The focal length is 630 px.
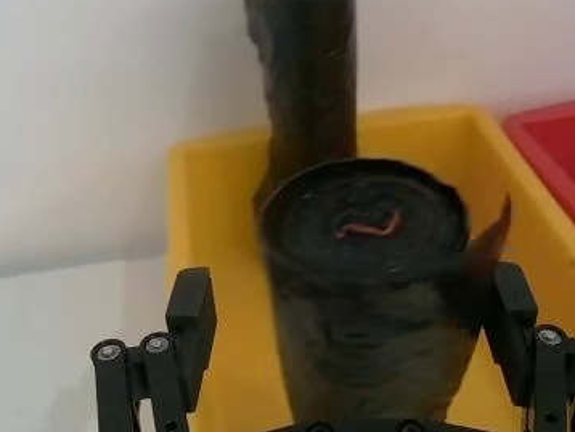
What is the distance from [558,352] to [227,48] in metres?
0.248

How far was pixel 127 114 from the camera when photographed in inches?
13.98

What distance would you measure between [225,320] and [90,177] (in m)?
0.116

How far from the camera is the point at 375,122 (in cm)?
36.3

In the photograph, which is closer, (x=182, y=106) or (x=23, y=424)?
(x=23, y=424)

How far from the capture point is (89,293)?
0.376 meters

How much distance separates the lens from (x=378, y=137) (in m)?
0.364

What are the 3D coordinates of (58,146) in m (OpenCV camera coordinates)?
(-0.128, -0.039, 0.363)

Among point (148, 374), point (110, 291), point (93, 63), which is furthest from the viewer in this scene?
point (110, 291)

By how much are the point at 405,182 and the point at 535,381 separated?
0.188 ft

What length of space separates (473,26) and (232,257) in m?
0.193

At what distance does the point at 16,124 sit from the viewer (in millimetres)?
351

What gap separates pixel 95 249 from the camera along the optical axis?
1.341 feet

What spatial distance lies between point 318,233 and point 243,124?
23.1 centimetres

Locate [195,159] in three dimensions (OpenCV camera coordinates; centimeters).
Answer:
(-5.2, -3.2, 36.6)

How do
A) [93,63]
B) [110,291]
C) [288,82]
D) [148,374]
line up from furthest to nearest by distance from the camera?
[110,291] → [93,63] → [288,82] → [148,374]

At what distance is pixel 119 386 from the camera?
0.146 meters

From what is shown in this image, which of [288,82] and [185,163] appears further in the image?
[185,163]

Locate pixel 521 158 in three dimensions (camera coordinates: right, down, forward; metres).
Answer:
(0.126, -0.031, 0.333)

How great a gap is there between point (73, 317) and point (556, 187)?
269 mm

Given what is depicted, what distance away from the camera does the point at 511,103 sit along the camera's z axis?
0.374 m

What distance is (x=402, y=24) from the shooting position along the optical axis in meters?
0.337

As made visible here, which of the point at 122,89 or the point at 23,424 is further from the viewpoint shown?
the point at 122,89
